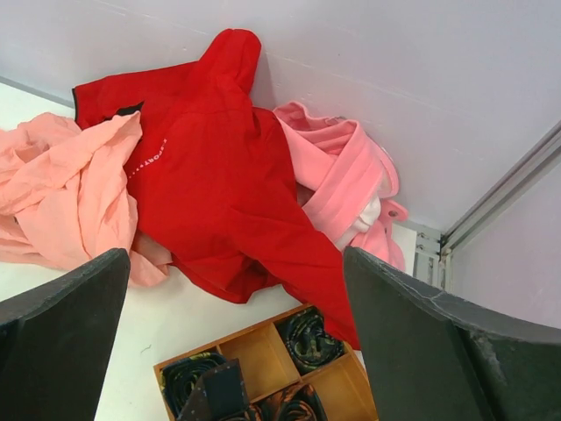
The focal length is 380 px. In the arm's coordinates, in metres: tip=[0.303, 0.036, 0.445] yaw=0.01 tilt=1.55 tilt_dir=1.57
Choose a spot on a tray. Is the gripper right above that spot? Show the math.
Tray: at (265, 361)
Where the gripper would land: below the picture
Gap right in the picture ≈ 0.088 m
Gap up in the picture ≈ 0.085 m
Picture right, in the arm's axes = (cos(yaw), sin(yaw)) = (cos(0.01), sin(0.01)) = (1.000, 0.010)
Picture up, in the arm's axes = (-sin(yaw), cos(yaw)) = (-0.010, 1.000)
Move = gap right · picture right + gap up · picture up = 0.088 · (1.000, 0.010) + 0.085 · (-0.010, 1.000) = (0.087, 0.086) m
New position = tip + move = (0.303, 0.036) + (0.087, 0.086) = (0.390, 0.122) m
Length of the move = √(0.087² + 0.086²) = 0.122 m
Lined up (within 0.02 m)? 0.122 ≥ 0.02, so no
